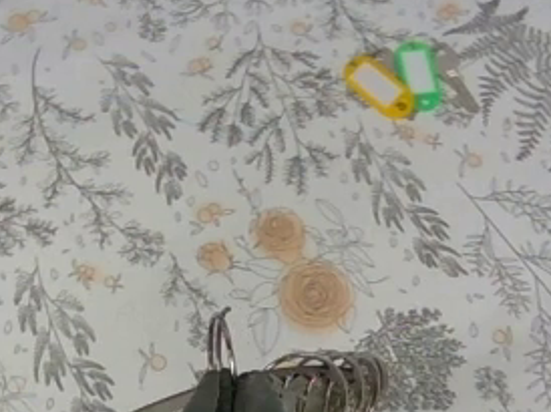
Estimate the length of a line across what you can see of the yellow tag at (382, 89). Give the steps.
Actual span ≈ 4.9 cm
Edge pixels: (349, 62), (411, 113)
Apparent span = √((411 − 349)² + (113 − 62)²) = 80 px
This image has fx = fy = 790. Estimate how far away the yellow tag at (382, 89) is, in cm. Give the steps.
Depth = focal length × actual span / apparent span = 790 × 4.9 / 80 = 48.4 cm
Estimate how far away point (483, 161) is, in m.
0.46
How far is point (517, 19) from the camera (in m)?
0.49
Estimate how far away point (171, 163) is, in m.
0.45
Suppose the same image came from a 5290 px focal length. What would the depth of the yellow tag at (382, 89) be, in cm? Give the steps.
Depth = focal length × actual span / apparent span = 5290 × 4.9 / 80 = 324.0 cm
